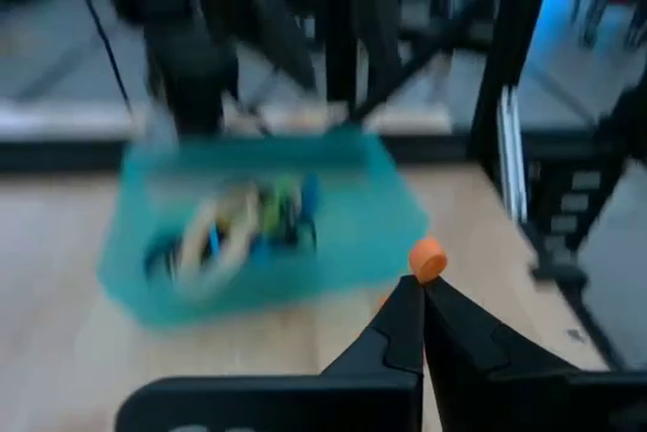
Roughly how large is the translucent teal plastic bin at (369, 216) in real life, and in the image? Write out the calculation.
Physical size ≈ 25.2 cm
Opposite edges: (107, 239), (422, 213)
Size in the image = √((422 - 107)² + (239 - 213)²) = 316 px
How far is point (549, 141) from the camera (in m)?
0.563
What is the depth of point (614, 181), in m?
0.581
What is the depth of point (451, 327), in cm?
7.5
